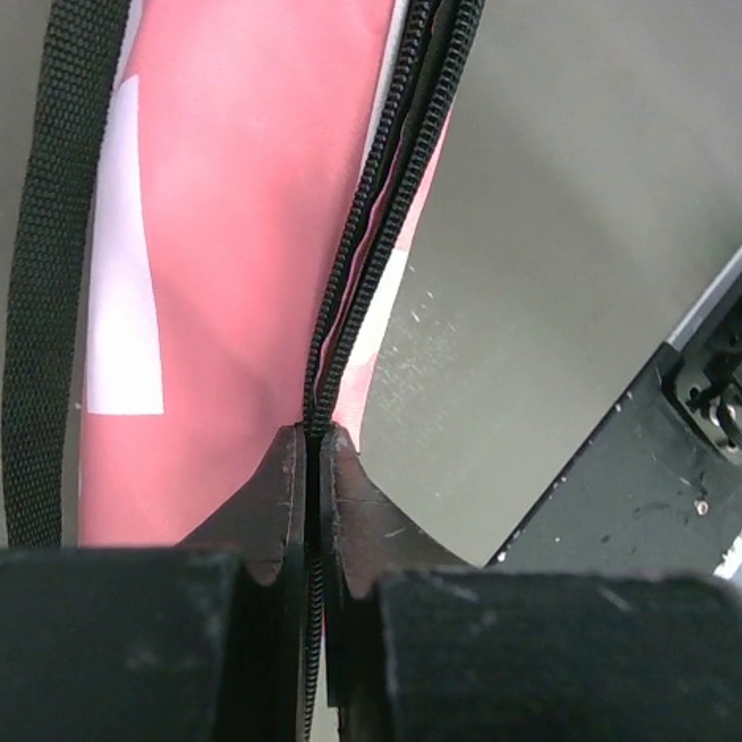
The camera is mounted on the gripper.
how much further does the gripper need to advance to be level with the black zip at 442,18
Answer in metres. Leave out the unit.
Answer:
0.057
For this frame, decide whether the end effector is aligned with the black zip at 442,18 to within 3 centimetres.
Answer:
Nope
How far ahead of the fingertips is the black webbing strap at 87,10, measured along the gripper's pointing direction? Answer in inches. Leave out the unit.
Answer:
3.0
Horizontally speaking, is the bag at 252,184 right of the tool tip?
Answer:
Nope
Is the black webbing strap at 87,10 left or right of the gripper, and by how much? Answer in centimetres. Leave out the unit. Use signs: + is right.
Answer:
-5.5
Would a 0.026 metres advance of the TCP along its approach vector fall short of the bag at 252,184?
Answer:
Yep
